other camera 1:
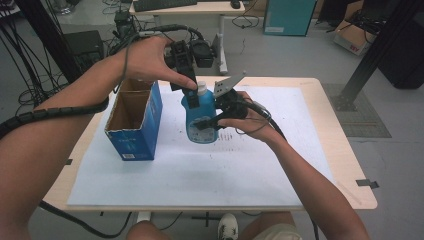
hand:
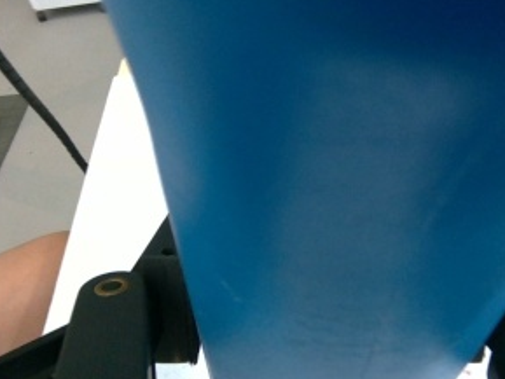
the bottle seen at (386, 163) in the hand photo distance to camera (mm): 39
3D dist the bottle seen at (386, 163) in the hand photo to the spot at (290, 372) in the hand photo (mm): 49
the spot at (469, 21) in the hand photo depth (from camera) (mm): 30
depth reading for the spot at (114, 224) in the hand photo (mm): 332
